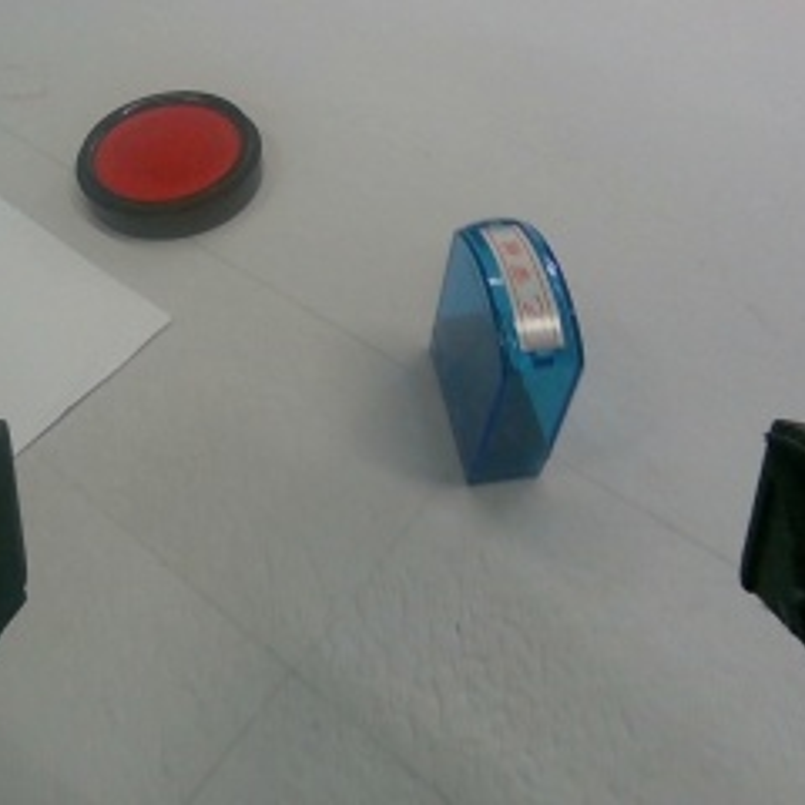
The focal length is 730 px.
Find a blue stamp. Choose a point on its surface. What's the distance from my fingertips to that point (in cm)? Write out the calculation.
Where the fingertips would meet: at (371, 443), depth ≈ 11.2 cm
Blue stamp: at (511, 353), depth ≈ 16.5 cm
Forward = object depth − fingertip depth = 16.5 − 11.2 = 5.3 cm
Right of the fingertips ≈ 3.6 cm
Down from the fingertips ≈ -1.7 cm
Straight-line distance = √(forward² + right² + down²) = √(5.3² + 3.6² + (-1.7)²) = 6.6 cm
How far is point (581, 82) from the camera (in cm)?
30.0
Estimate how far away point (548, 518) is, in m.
0.199
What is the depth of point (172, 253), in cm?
25.9
